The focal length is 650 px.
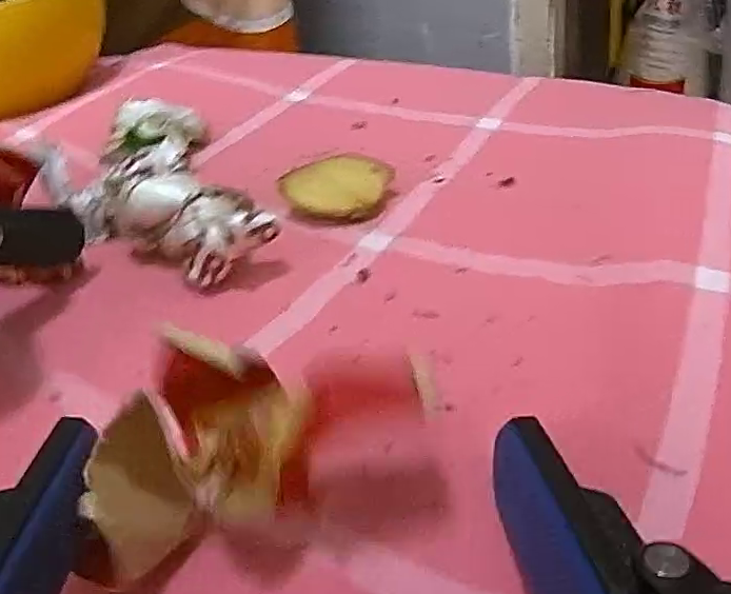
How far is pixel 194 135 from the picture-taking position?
0.273 metres

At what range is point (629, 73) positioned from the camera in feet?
4.653

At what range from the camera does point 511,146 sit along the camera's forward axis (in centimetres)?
25.1

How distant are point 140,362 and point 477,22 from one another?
63.0 cm

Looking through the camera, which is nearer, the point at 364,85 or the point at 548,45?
the point at 364,85

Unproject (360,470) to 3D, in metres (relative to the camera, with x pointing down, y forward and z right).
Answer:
(0.035, 0.127, -0.001)

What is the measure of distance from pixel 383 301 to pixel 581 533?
10.3cm

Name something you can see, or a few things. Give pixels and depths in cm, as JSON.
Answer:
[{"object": "torn red-and-tan wrapper", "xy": [208, 460], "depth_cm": 10.6}]

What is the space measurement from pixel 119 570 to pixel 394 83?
279 millimetres

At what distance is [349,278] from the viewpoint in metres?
0.188

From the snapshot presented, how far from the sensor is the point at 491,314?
16.4 centimetres

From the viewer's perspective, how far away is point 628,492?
0.110 meters

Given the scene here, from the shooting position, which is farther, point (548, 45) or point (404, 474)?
point (548, 45)

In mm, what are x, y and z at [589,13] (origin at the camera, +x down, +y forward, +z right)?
(-637, 1324, 529)

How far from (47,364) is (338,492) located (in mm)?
90

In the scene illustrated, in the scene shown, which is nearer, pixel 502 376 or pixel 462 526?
pixel 462 526

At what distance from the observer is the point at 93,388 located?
0.151 metres

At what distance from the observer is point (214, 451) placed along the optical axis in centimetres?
10.7
